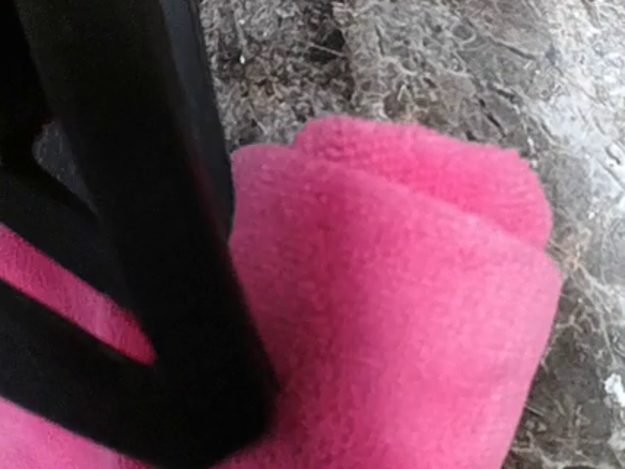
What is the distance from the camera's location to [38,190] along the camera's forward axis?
8.8 centimetres

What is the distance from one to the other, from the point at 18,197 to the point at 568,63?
120 mm

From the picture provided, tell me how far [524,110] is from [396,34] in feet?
0.115

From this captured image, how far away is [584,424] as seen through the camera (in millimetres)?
92

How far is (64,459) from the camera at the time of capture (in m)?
0.124

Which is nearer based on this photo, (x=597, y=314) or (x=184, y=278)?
(x=184, y=278)

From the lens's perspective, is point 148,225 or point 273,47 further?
point 273,47

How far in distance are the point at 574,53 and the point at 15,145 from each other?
0.395 ft

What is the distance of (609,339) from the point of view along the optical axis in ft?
0.301

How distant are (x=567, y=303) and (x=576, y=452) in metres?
0.034

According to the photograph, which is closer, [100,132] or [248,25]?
[100,132]

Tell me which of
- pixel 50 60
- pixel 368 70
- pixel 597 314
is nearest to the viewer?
pixel 50 60

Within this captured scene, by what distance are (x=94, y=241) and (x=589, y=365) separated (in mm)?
104

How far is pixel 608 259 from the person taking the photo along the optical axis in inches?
3.68

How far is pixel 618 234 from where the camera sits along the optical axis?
0.093 m

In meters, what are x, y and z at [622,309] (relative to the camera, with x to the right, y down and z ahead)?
(0.066, 0.015, 0.092)

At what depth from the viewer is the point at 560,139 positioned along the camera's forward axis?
0.099 meters

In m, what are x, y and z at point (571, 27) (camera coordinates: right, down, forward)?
(0.059, -0.049, 0.099)

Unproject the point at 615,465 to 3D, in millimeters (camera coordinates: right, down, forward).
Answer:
(67, 50, 88)

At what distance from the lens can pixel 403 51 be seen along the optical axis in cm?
11.1

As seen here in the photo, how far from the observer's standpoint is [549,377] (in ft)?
0.313

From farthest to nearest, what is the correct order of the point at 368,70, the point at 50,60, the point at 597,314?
the point at 368,70 > the point at 597,314 > the point at 50,60
